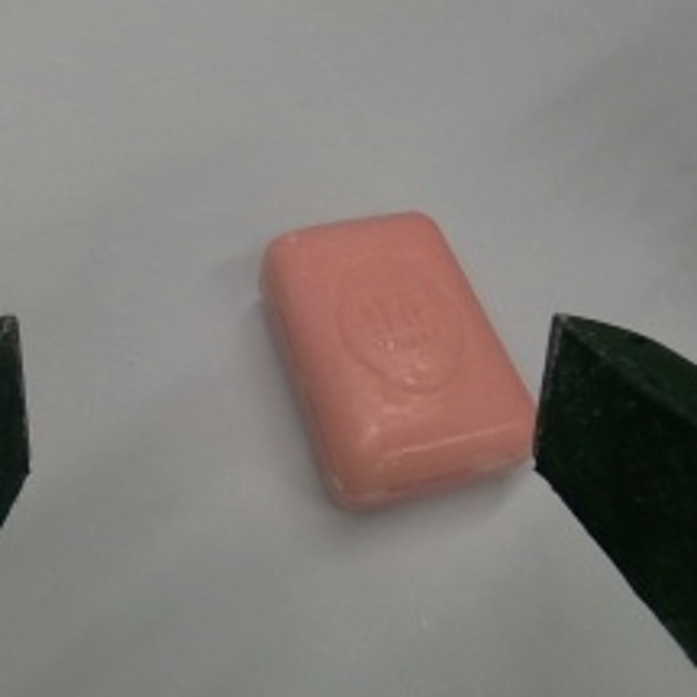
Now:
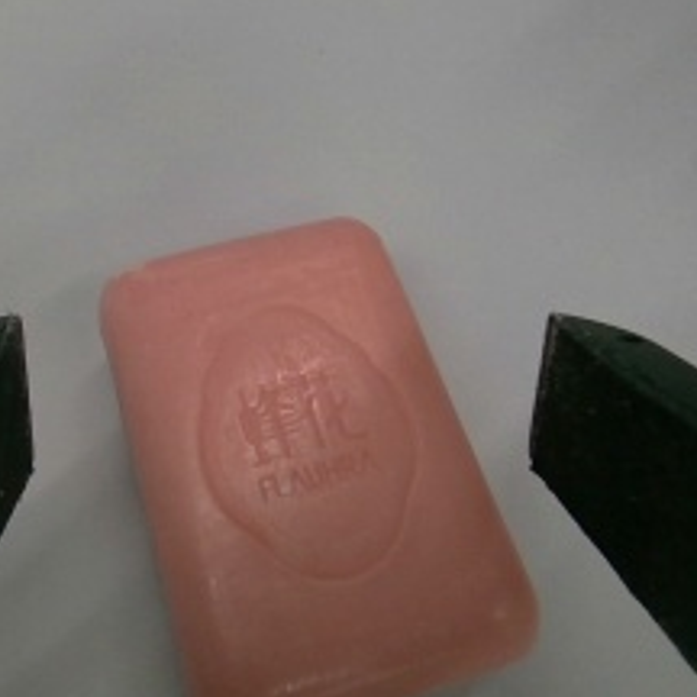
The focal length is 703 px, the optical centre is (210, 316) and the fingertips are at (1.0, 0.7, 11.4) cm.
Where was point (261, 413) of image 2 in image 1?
[375, 309]
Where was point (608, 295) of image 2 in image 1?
[582, 282]
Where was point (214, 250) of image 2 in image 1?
[338, 226]
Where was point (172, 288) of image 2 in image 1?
[314, 244]
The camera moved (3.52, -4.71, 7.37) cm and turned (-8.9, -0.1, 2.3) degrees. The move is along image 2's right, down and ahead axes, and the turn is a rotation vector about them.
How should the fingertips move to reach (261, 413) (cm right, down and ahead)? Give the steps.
Same point in image 1: (375, 309)
Lens distortion: small
Without the rotation = (375, 309) rotated by (8.9, 0.1, -2.3) degrees = (376, 192)
Disparity in y = 192 - 413 = -221 px
Pixels from centre = 192 - 316 = -124 px
Depth = (focal length × move down - pixels from centre × move ahead) / disparity = (703 × (-4.71) - (-124) × 7.37) / (-221) = (-3311.13 - (-913.88)) / (-221) = -2397.25 / (-221) = 10.8 cm
Right of the camera = (x - centre x) × depth / focal length = (261 - 210) × 10.8 / 703 = 0.8 cm
Down from the camera = (y - centre y) × depth / focal length = (413 - 316) × 10.8 / 703 = 1.5 cm
From the fingertips = (right, down, depth) - fingertips = (0.8, 1.5, 10.8) - (1.0, 0.7, 11.4) = (-0.2, 0.8, -0.6) cm
Between the fingers? yes
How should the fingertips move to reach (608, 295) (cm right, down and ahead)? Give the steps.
Same point in image 1: (582, 282)
Lens distortion: small
Without the rotation = (582, 282) rotated by (8.9, 0.1, -2.3) degrees = (588, 155)
Disparity in y = 155 - 295 = -140 px
Pixels from centre = 155 - 316 = -161 px
Depth = (focal length × move down - pixels from centre × move ahead) / disparity = (703 × (-4.71) - (-161) × 7.37) / (-140) = (-3311.13 - (-1186.57)) / (-140) = -2124.56 / (-140) = 15.2 cm
Right of the camera = (x - centre x) × depth / focal length = (608 - 210) × 15.2 / 703 = 8.6 cm
Down from the camera = (y - centre y) × depth / focal length = (295 - 316) × 15.2 / 703 = -0.5 cm
From the fingertips = (right, down, depth) - fingertips = (8.6, -0.5, 15.2) - (1.0, 0.7, 11.4) = (7.6, -1.2, 3.8) cm
Between the fingers? no
